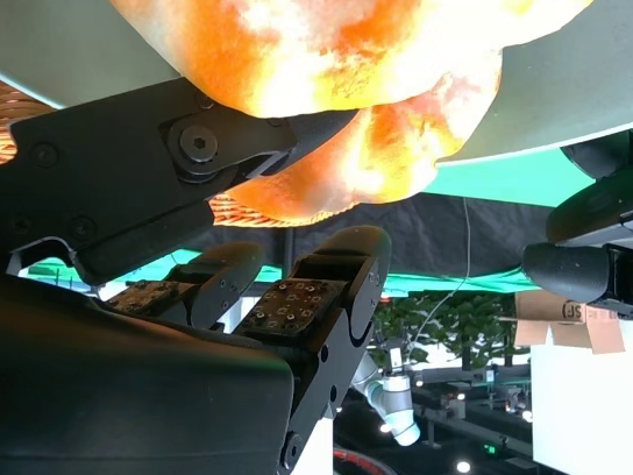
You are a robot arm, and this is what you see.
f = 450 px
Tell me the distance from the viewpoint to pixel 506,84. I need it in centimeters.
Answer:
approximately 17.5 cm
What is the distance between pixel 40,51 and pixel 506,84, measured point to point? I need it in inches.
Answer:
approximately 6.2 in
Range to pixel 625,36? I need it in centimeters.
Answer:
approximately 14.4 cm
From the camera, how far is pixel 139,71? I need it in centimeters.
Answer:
approximately 15.1 cm
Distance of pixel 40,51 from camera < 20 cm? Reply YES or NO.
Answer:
YES
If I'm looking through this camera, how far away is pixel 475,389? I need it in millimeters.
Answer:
approximately 7327 mm
